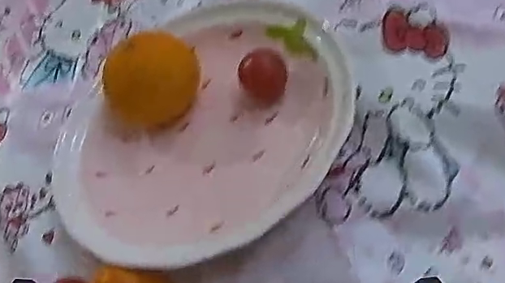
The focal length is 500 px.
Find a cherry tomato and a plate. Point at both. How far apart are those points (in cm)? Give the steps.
Cherry tomato: at (261, 75), depth ≈ 30.0 cm
Plate: at (189, 191), depth ≈ 29.7 cm
Gap across the image ≈ 8.2 cm
Depth gap = 30.0 - 29.7 = 0.3 cm
Total distance = √(gap across the image² + depth gap²) = √(8.2² + 0.3²) = 8.2 cm
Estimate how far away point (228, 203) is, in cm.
27.9
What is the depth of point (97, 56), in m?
0.388
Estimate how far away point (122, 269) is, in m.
0.249
